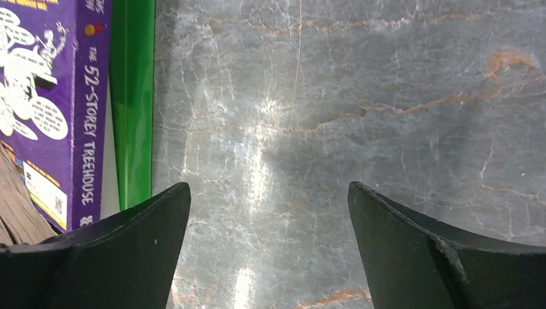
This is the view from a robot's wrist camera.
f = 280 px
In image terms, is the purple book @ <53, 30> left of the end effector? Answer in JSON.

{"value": true}

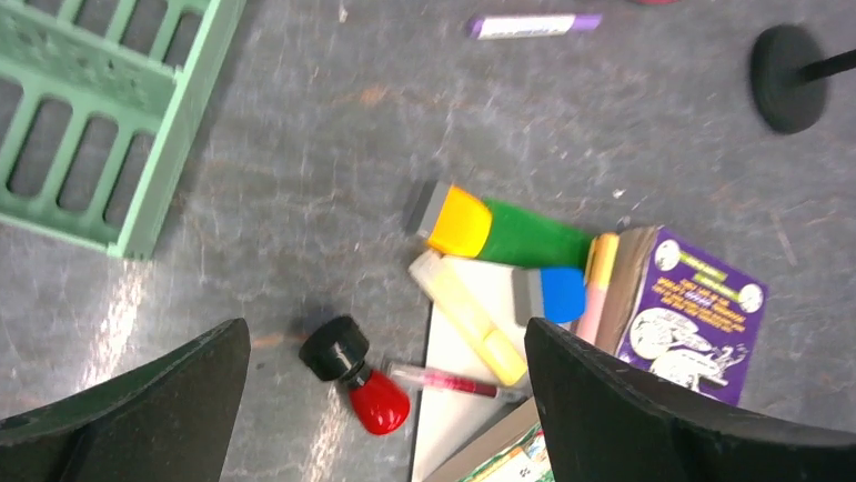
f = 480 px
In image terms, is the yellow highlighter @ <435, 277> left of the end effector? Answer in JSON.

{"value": false}

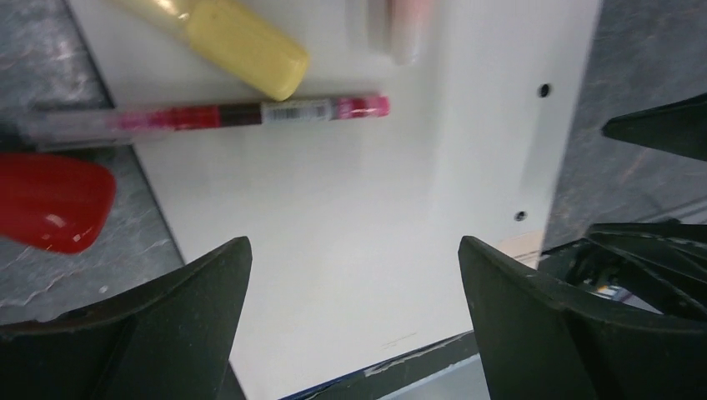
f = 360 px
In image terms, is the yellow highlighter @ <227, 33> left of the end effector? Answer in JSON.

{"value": true}

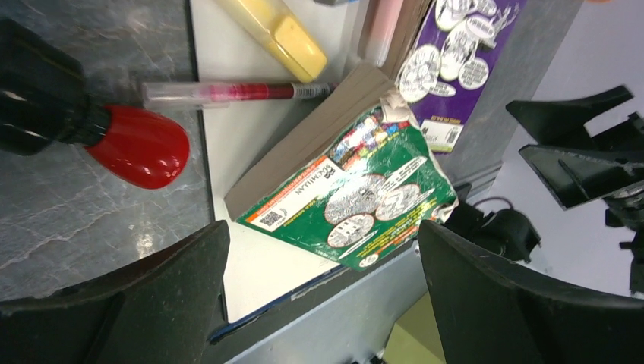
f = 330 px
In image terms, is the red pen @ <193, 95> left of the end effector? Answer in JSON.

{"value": true}

